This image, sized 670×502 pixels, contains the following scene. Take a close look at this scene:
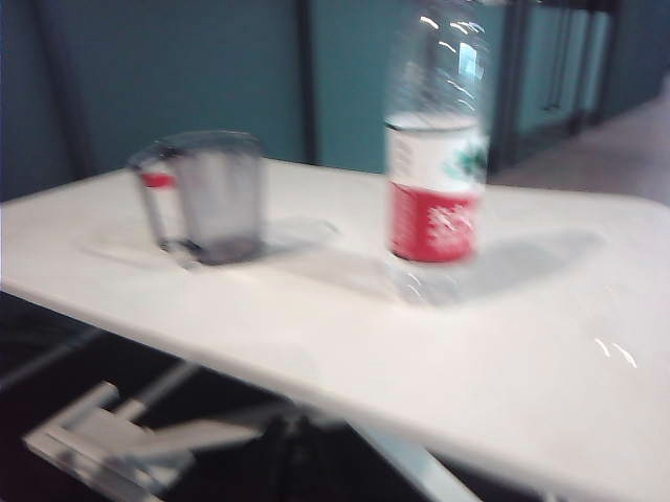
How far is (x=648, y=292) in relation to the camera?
36.4 centimetres

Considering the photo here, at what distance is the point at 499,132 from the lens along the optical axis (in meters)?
3.522

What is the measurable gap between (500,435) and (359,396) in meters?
0.075

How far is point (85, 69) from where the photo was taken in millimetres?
1365

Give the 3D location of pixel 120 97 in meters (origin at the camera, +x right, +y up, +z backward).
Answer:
(-0.670, 0.463, -1.458)

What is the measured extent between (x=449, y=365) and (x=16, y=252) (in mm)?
415

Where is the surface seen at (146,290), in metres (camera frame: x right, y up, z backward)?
(-0.156, -0.033, -0.382)

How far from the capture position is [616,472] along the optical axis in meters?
0.215

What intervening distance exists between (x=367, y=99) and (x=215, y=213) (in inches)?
81.82

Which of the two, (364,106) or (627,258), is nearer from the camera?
(627,258)

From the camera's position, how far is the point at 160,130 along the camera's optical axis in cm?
157.8

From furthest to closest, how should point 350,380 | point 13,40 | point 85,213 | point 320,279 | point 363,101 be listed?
point 363,101 > point 13,40 > point 85,213 > point 320,279 > point 350,380

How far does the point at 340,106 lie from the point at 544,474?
212.3 cm

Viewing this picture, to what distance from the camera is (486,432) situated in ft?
0.782

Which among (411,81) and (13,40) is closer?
(411,81)

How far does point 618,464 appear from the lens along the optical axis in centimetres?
21.9

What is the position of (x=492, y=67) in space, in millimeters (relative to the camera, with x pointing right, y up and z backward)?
(1015, 1221, -3203)

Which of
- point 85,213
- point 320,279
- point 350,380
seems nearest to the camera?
point 350,380

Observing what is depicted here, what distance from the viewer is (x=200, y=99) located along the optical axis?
1657 millimetres

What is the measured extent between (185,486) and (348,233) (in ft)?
1.194

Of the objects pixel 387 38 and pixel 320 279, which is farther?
pixel 387 38

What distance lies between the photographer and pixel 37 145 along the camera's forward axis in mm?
1324

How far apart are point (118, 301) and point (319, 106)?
6.098 feet
